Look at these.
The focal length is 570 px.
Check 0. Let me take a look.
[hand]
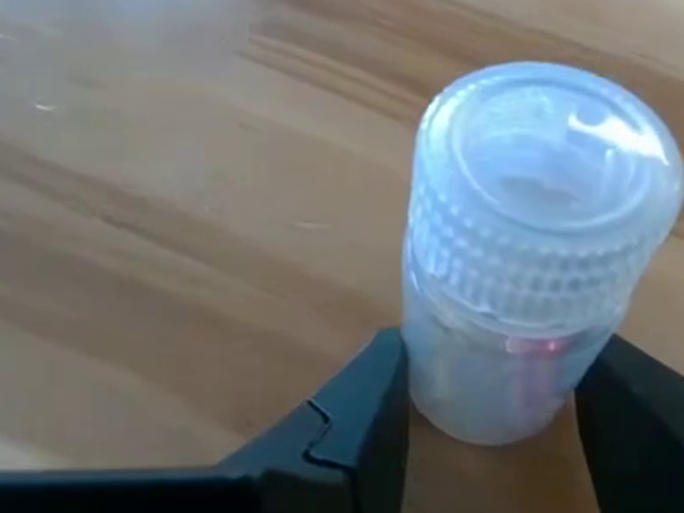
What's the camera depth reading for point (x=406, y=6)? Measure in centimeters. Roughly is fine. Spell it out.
Eighteen centimetres

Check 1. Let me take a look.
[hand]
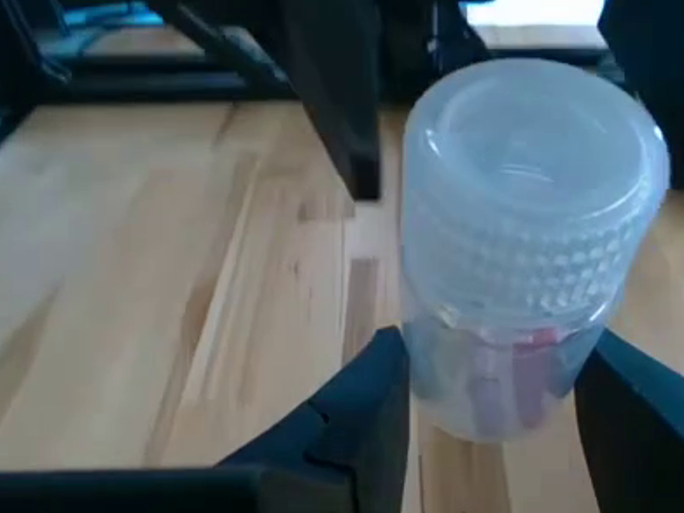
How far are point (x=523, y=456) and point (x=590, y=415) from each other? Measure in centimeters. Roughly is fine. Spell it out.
Twenty-two centimetres

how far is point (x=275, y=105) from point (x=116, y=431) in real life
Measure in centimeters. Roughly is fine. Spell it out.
Thirty-four centimetres

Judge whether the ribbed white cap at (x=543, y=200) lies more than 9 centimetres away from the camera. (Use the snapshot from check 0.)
No

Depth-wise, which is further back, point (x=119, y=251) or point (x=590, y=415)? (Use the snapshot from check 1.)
Point (x=119, y=251)

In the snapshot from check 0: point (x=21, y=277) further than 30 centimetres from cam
No

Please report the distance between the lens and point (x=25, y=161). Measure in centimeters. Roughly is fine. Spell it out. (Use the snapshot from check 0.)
Fifteen centimetres

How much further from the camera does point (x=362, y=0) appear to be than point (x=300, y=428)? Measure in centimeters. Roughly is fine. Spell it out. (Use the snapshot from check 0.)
Twelve centimetres

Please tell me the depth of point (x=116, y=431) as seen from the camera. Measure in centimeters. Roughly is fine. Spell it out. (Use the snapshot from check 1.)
Thirty-three centimetres

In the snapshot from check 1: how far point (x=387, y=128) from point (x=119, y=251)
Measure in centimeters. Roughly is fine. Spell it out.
Twenty-four centimetres

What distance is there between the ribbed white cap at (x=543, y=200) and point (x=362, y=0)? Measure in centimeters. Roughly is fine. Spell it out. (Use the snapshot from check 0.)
Fourteen centimetres

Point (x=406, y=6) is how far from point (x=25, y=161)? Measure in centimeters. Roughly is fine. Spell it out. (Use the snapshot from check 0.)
Twelve centimetres

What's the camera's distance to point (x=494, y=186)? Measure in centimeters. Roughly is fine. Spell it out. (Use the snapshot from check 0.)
Seven centimetres

